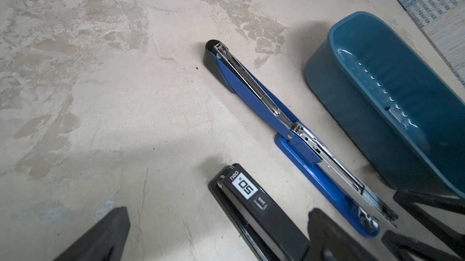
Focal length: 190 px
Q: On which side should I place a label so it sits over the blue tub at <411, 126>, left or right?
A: right
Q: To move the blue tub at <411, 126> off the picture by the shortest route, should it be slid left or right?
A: right
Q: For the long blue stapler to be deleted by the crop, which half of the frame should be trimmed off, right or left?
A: right
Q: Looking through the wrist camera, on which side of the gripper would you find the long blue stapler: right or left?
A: right
